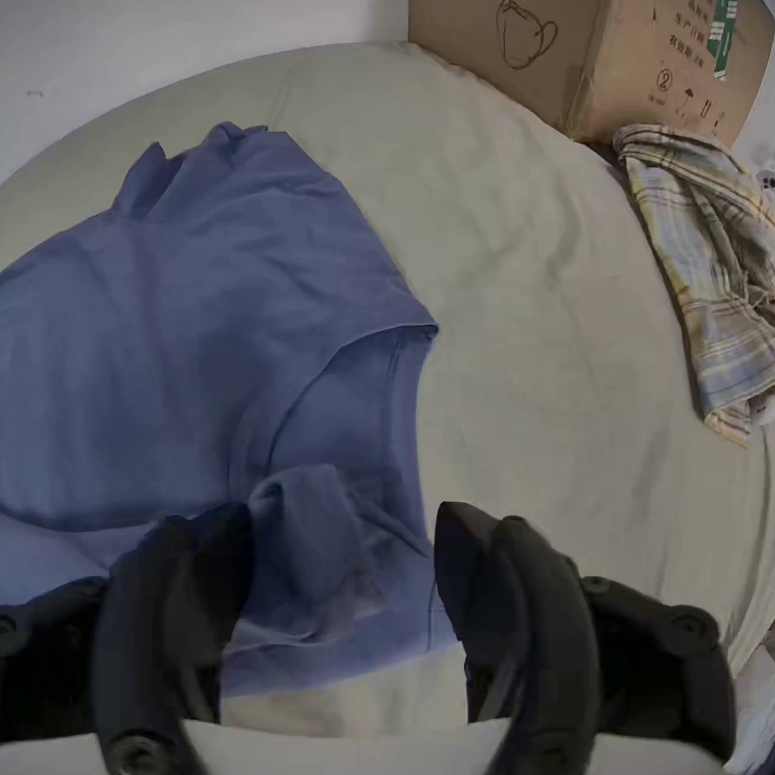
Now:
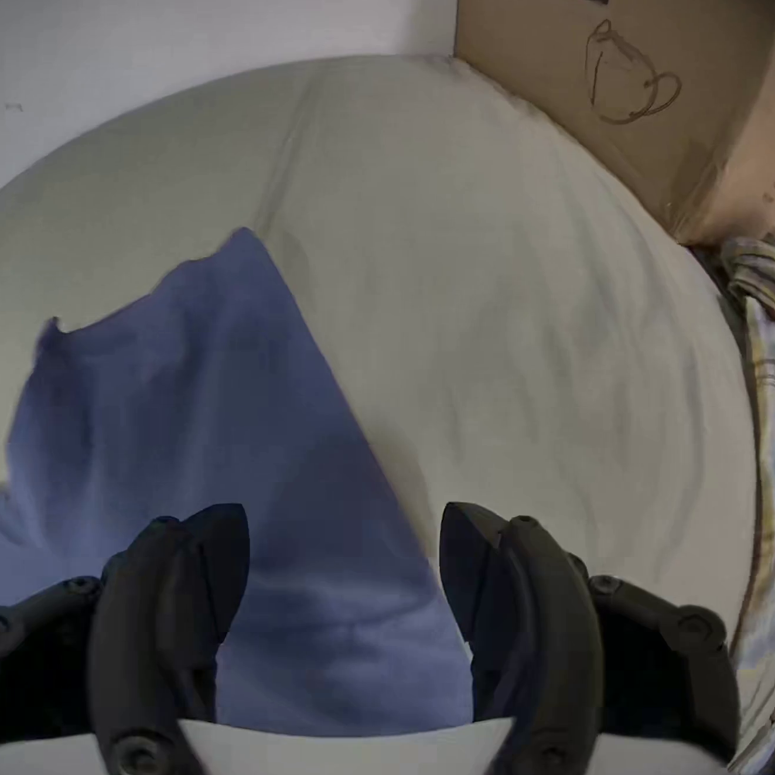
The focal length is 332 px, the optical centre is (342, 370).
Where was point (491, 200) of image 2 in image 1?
[414, 115]
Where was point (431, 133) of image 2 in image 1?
[379, 88]
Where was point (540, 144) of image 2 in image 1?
[461, 90]
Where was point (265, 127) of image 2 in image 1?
[264, 92]
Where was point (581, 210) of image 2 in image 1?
[481, 118]
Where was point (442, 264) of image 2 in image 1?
[378, 139]
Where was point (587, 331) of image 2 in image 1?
[472, 162]
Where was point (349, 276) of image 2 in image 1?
[323, 146]
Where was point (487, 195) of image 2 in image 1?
[411, 113]
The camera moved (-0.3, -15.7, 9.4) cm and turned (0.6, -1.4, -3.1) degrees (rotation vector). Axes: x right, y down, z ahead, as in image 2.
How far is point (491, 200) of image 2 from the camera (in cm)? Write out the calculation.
In image 1: (414, 115)
Lens distortion: too large to triangulate
Depth by eye ~ 20.3 cm
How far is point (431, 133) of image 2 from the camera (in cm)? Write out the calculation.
In image 1: (379, 88)
Lens distortion: too large to triangulate
Depth by eye ~ 25.3 cm
